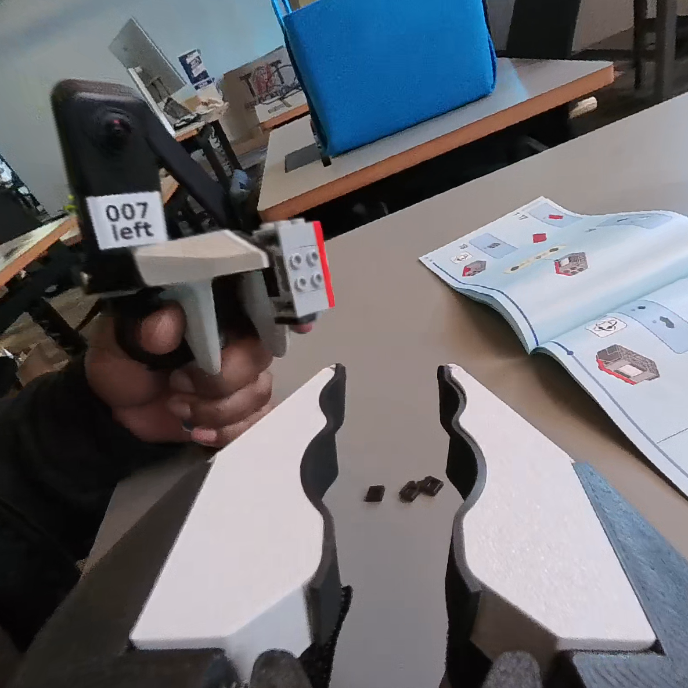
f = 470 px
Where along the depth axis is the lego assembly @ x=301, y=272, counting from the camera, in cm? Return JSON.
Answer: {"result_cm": 18.3}
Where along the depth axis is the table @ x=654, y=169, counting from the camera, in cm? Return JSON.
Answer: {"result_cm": 40.2}
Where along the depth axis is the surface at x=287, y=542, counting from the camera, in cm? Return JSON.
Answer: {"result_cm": 7.5}
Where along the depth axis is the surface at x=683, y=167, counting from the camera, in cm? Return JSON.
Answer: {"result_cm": 38.6}
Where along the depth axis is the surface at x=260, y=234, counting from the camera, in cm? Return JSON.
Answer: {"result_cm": 18.4}
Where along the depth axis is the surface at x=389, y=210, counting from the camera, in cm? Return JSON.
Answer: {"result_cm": 110.7}
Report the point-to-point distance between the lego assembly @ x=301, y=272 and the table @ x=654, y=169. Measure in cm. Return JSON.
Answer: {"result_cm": 38.1}
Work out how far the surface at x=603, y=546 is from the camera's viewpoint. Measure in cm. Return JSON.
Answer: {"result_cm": 6.9}
